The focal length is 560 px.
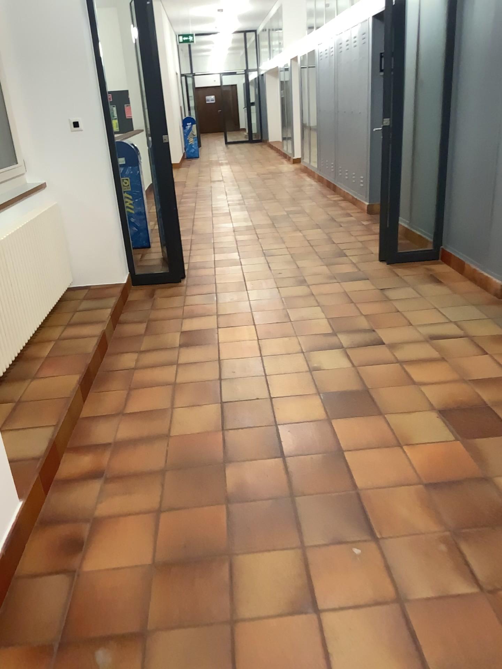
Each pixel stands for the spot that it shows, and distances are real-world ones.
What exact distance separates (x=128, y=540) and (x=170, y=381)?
3.85ft

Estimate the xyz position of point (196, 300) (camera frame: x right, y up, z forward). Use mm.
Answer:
(-404, 200, 4191)

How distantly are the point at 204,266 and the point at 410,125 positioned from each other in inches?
83.3

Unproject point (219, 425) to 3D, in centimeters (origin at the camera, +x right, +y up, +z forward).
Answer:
(-14, -45, 257)

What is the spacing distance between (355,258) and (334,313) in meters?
1.29

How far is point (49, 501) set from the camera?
214 cm

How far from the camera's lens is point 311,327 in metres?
3.57

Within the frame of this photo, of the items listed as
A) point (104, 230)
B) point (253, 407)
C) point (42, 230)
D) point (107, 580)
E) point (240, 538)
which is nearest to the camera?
point (107, 580)

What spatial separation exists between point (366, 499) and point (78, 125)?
327 centimetres

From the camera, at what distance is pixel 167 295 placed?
434cm

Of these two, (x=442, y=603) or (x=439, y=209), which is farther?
(x=439, y=209)

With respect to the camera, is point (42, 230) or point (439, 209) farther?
point (439, 209)

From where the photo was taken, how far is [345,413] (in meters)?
2.59

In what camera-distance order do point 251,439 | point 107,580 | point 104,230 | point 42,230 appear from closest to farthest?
point 107,580 < point 251,439 < point 42,230 < point 104,230

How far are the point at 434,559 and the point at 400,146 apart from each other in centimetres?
361

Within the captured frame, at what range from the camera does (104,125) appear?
4.04 meters

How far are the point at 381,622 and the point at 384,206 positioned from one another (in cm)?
372

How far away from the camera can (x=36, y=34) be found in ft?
12.2

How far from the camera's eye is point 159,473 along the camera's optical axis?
2271 mm

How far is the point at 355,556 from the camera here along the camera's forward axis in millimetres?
1784

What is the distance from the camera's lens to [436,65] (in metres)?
4.33

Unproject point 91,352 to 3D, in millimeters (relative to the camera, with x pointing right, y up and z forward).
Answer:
(-919, -149, 3238)

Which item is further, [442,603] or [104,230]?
[104,230]
